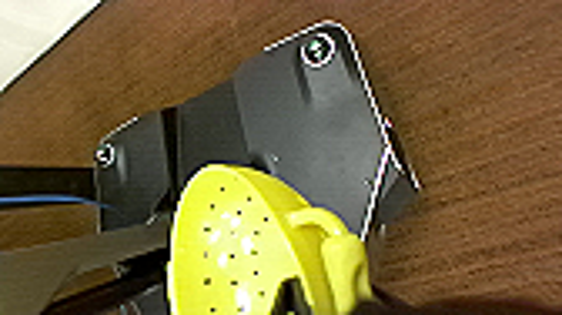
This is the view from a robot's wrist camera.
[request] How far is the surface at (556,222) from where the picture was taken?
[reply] 57.2 centimeters
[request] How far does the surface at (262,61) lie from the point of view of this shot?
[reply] 55.0 centimeters
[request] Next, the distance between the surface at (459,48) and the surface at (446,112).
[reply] 13.8 centimeters
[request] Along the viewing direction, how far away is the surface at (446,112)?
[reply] 65.8 centimeters
